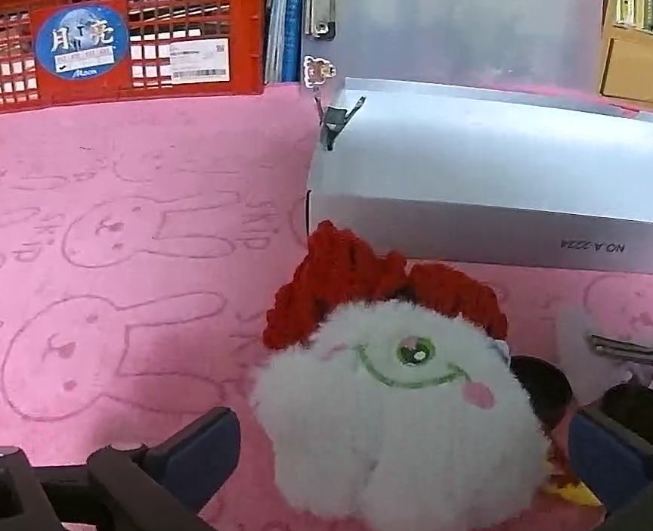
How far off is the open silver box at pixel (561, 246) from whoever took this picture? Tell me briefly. Roughly 27.8 cm from the viewpoint.
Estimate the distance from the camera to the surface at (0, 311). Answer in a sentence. It's about 25.2 cm away.
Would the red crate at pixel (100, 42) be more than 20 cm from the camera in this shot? Yes.
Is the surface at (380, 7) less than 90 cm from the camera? Yes.
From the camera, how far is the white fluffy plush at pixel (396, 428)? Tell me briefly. 15.3 cm from the camera.
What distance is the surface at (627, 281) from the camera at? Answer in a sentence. The camera is 27.6 cm from the surface at (627, 281).
